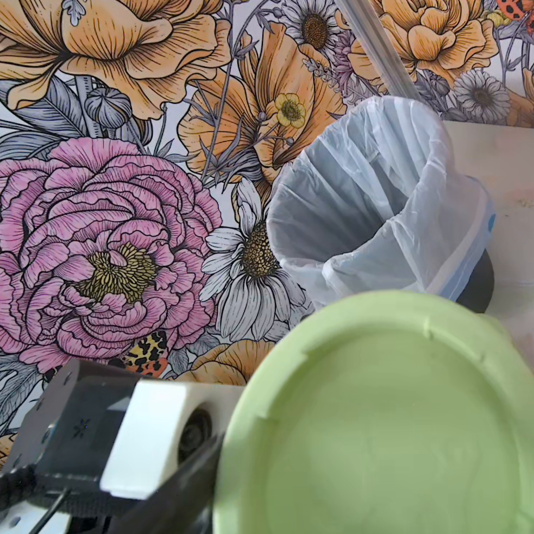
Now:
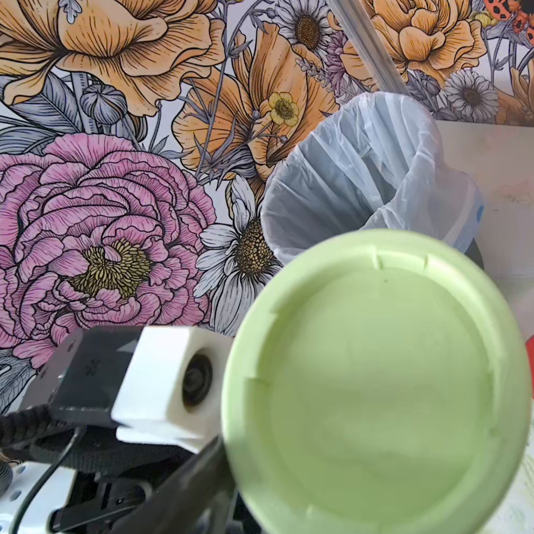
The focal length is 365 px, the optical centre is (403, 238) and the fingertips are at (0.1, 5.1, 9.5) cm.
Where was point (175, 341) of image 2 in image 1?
[170, 401]
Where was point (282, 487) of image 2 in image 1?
out of view
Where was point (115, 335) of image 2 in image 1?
[107, 389]
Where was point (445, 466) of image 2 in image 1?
out of view
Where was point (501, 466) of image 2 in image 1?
out of view
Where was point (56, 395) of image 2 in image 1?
[43, 457]
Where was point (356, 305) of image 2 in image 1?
[370, 373]
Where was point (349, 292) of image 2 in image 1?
[363, 359]
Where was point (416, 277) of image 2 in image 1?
[436, 354]
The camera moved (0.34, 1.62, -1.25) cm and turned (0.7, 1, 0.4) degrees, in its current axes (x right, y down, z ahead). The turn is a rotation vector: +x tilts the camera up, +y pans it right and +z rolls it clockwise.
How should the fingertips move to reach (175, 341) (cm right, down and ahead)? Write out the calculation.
Same point in image 1: (170, 401)
Lens distortion: small
Without the rotation = (170, 401) rotated by (-0.7, -1, -0.4) degrees = (161, 410)
Parallax in y = 410 - 341 = 69 px
Pixels from centre = 410 - 238 = 172 px
Depth = (focal length × move down - pixels from centre × move ahead) / parallax = (365 × 1.62 - 172 × (-1.25)) / 69 = (591.3 - (-215)) / 69 = 806.3 / 69 = 11.7 cm
Right of the camera ≈ -7.3 cm
Down from the camera ≈ 3.1 cm
From the fingertips = (right, down, depth) - fingertips = (-7.3, 3.1, 11.7) - (0.1, 5.1, 9.5) = (-7.4, -2.0, 2.2) cm
If I closed now, would that point be between the fingertips? no
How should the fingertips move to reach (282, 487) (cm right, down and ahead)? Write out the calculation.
Same point in image 1: out of view, so can't triangulate
Depth by eye ≈ 8.4 cm
Right of the camera ≈ -2.8 cm
Down from the camera ≈ 5.4 cm
From the fingertips = (right, down, depth) - fingertips = (-2.8, 5.4, 8.4) - (0.1, 5.1, 9.5) = (-2.9, 0.3, -1.1) cm
If I closed now, would that point be between the fingertips? maybe
